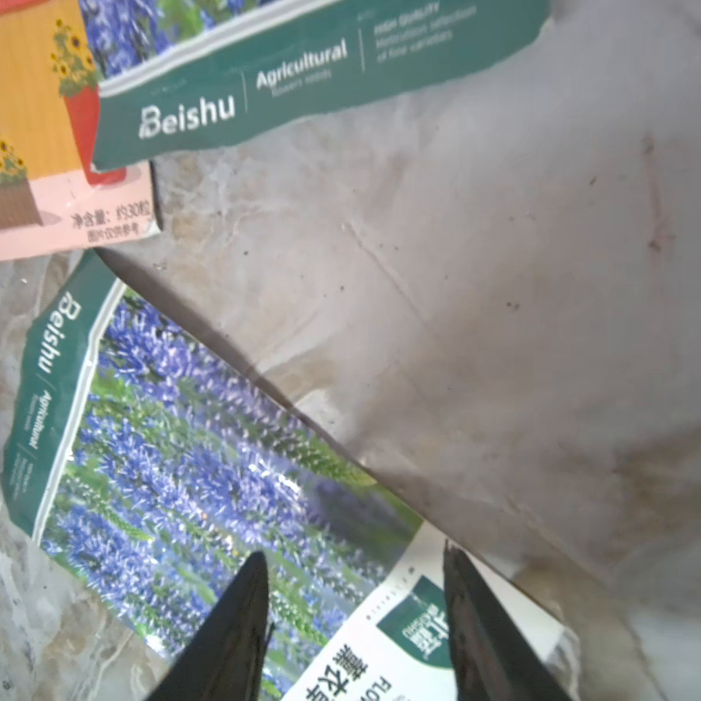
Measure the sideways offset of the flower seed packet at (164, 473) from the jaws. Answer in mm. 63 millimeters to the left
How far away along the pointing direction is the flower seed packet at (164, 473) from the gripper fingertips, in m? 0.034 meters
